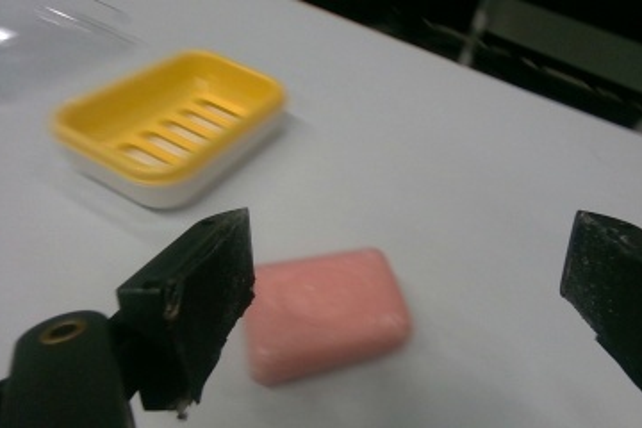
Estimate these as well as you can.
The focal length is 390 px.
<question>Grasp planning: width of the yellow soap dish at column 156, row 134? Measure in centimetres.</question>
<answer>13.5 cm.</answer>
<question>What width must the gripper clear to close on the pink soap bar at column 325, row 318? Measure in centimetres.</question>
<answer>7.3 cm.</answer>
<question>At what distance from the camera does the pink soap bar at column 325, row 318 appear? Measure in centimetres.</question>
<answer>17.5 cm.</answer>
